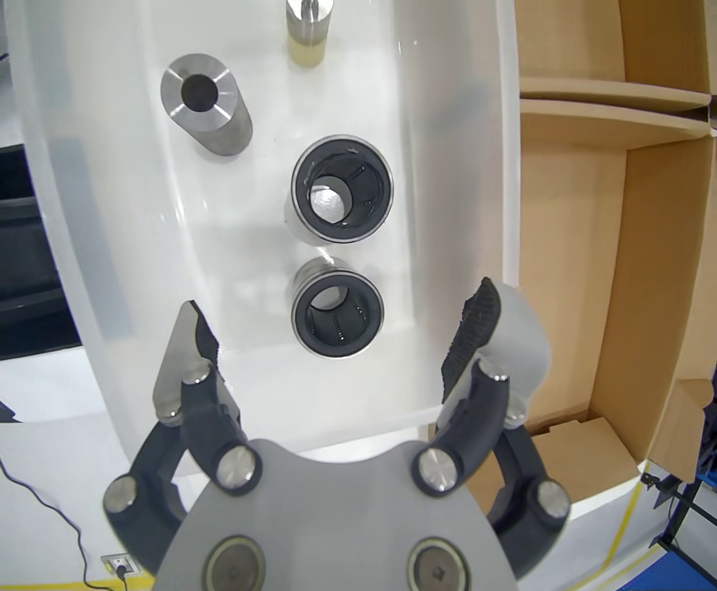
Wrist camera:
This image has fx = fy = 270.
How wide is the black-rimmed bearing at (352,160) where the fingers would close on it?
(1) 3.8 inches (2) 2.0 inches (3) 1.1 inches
2

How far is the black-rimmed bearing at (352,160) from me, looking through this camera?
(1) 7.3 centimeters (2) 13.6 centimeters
2

